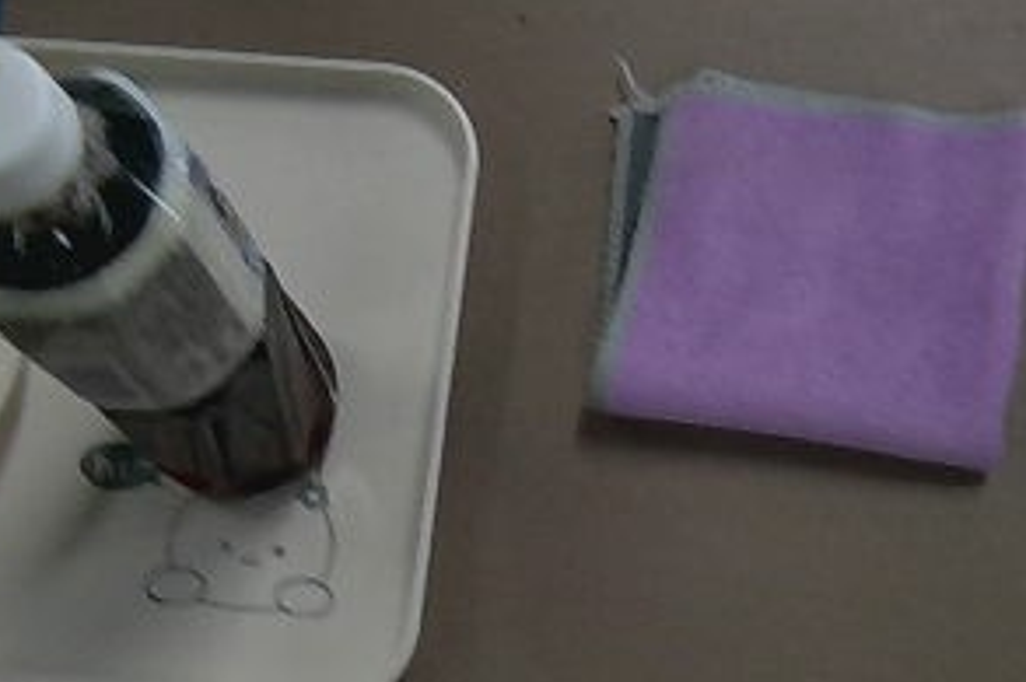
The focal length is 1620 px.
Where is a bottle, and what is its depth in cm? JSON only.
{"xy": [96, 243], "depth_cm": 35.4}
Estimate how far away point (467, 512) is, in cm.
51.5
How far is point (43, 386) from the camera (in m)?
0.53
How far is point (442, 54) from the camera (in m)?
0.55
